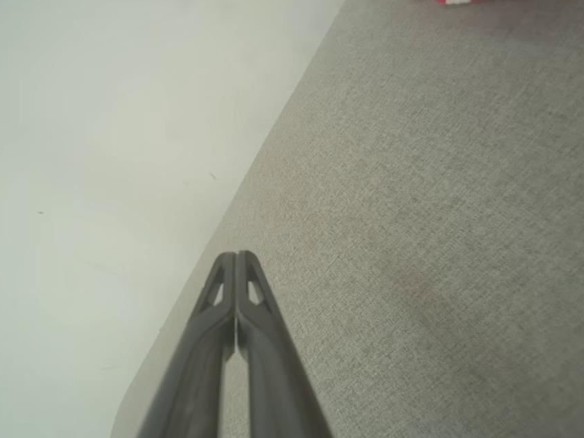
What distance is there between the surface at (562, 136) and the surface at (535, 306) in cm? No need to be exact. 7 cm
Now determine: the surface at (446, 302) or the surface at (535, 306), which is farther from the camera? the surface at (446, 302)
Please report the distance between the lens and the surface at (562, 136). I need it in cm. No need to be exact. 16 cm
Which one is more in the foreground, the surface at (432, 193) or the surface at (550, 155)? the surface at (550, 155)
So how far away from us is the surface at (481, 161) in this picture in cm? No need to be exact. 18 cm
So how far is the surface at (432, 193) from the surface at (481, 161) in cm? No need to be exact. 3 cm
